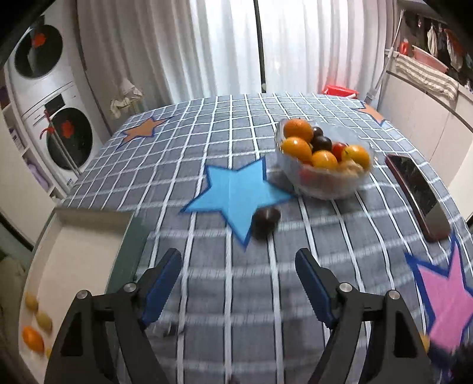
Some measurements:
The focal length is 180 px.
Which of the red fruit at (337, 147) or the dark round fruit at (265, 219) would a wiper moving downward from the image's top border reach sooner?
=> the red fruit
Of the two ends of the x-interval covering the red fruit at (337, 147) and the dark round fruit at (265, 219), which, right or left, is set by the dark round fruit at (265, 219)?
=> left
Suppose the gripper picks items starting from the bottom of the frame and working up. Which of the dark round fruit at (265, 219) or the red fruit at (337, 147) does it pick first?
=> the dark round fruit
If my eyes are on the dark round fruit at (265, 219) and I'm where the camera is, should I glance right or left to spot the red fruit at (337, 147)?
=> right
